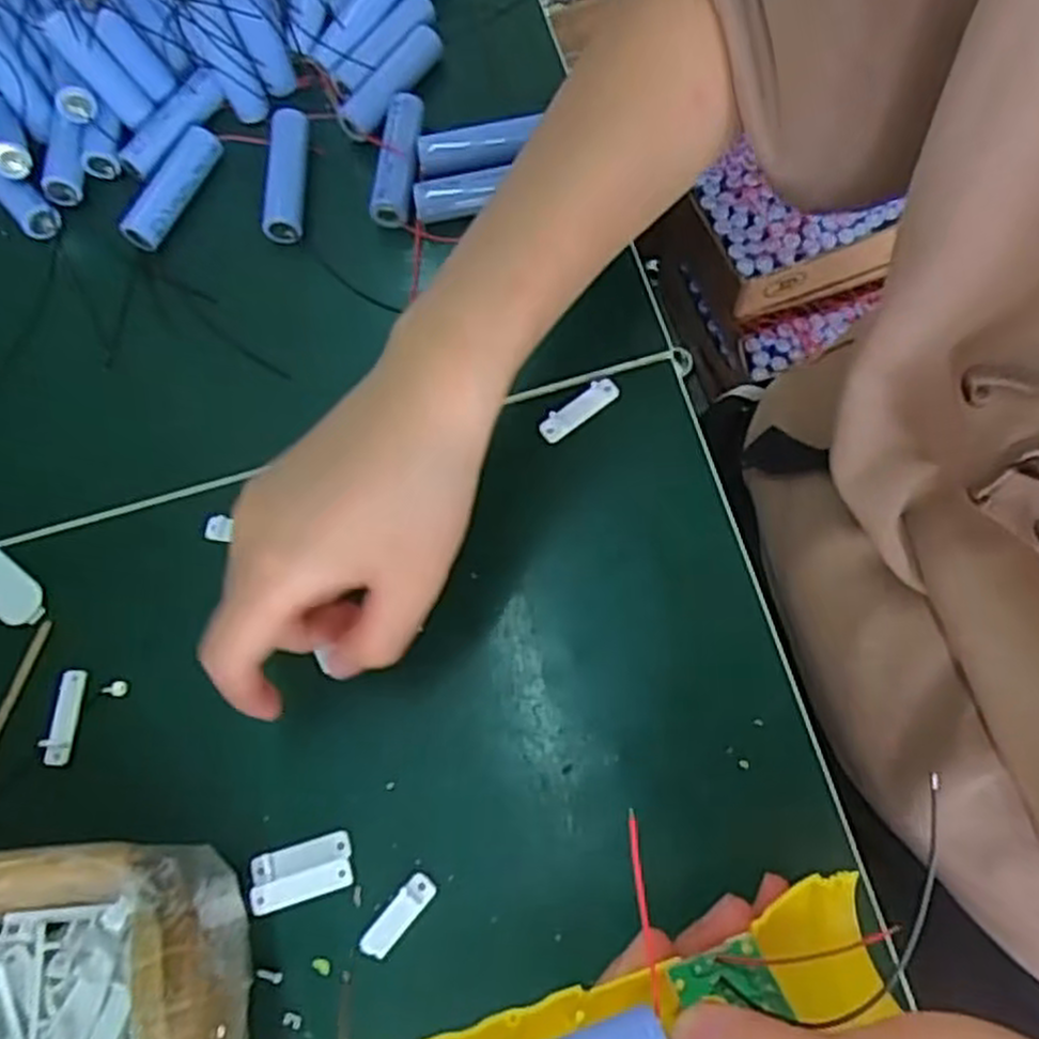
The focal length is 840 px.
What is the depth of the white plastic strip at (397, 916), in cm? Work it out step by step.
Edge pixels: (429, 877), (365, 956)
Physical size ≈ 3.6 cm
Size in pixels = sqrt((429 - 365)^2 + (956 - 877)^2) = 102 px
Distance from the camera = focal length * physical size / size in pixels = 840 * 3.6 / 102 = 29.6 cm
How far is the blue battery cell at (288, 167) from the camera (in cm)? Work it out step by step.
Edge pixels: (290, 107), (281, 244)
Physical size ≈ 6.7 cm
Size in pixels = sqrt((290 - 281)^2 + (244 - 107)^2) = 137 px
Distance from the camera = focal length * physical size / size in pixels = 840 * 6.7 / 137 = 41.1 cm
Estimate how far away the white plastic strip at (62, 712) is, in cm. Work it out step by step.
Edge pixels: (74, 670), (50, 767)
Physical size ≈ 4.0 cm
Size in pixels = sqrt((74 - 50)^2 + (767 - 670)^2) = 100 px
Distance from the camera = focal length * physical size / size in pixels = 840 * 4.0 / 100 = 33.6 cm
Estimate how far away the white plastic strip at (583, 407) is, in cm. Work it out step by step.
Edge pixels: (541, 436), (615, 383)
Physical size ≈ 3.8 cm
Size in pixels = sqrt((615 - 541)^2 + (436 - 383)^2) = 91 px
Distance from the camera = focal length * physical size / size in pixels = 840 * 3.8 / 91 = 35.1 cm
